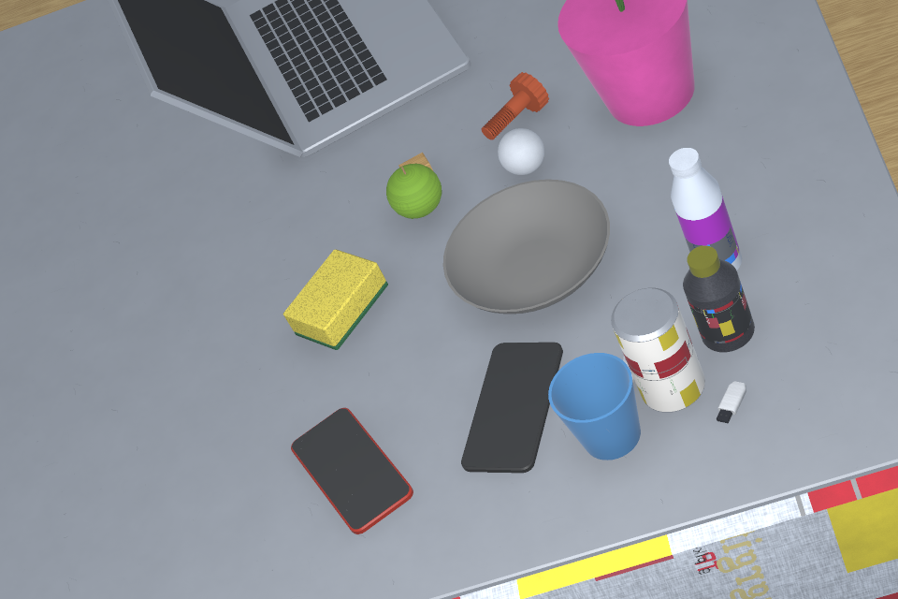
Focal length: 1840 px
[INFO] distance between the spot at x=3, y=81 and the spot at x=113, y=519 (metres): 0.85
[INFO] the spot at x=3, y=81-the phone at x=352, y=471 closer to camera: phone at x=352, y=471
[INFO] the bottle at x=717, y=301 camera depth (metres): 1.79
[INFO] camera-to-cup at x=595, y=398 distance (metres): 1.83
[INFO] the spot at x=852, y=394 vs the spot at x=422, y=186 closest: spot at x=852, y=394
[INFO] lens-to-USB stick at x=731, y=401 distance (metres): 1.80
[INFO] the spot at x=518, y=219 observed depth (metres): 2.05
